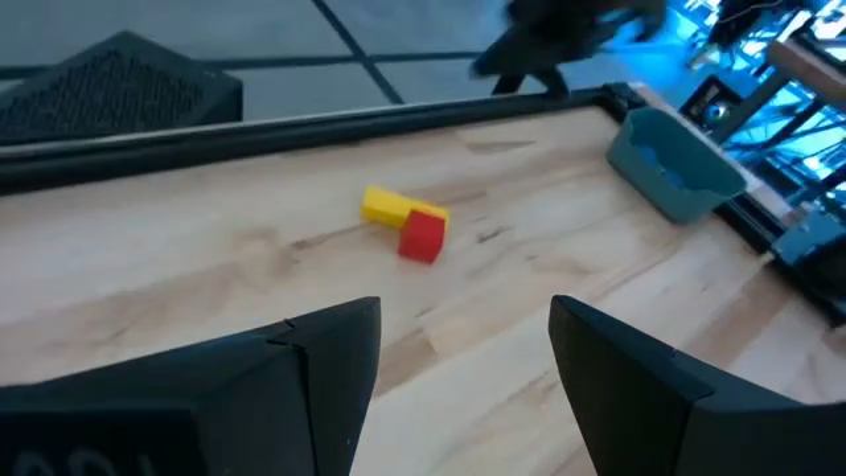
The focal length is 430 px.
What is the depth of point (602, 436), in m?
0.08
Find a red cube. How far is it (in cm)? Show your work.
Location: (424, 230)
Opposite edges: (415, 260), (429, 216)
Size in the image = √((429 - 415)² + (260 - 216)²) = 46 px
True size ≈ 3.7 cm
Distance from the camera = focal length · true size / size in the image = 430 · 3.7 / 46 = 34.6 cm
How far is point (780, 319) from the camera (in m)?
0.47
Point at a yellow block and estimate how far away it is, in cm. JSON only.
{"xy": [386, 206], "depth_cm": 35.8}
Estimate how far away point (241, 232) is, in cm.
31.5
